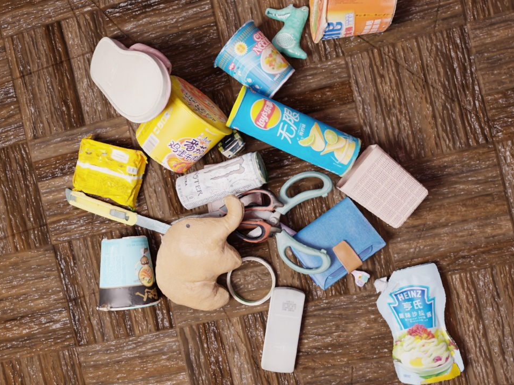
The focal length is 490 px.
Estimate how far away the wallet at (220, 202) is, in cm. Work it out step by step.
Edge pixels: (207, 203), (264, 203)
Physical size: about 9.9 cm
Size in pixels = 264 - 207 = 57 px
Depth = focal length * physical size / size in pixels = 490 * 9.9 / 57 = 85.1 cm
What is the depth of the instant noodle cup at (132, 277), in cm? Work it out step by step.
Edge pixels: (128, 236), (128, 309)
Physical size: about 12.8 cm
Size in pixels = 309 - 236 = 73 px
Depth = focal length * physical size / size in pixels = 490 * 12.8 / 73 = 85.9 cm
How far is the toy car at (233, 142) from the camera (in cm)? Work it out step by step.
Edge pixels: (221, 153), (241, 136)
Physical size: about 4.4 cm
Size in pixels = sqrt((241 - 221)^2 + (153 - 136)^2) = 26 px
Depth = focal length * physical size / size in pixels = 490 * 4.4 / 26 = 82.9 cm
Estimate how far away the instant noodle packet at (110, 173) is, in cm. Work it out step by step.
Edge pixels: (76, 161), (142, 180)
Physical size: about 12.2 cm
Size in pixels = sqrt((142 - 76)^2 + (180 - 161)^2) = 69 px
Depth = focal length * physical size / size in pixels = 490 * 12.2 / 69 = 86.6 cm
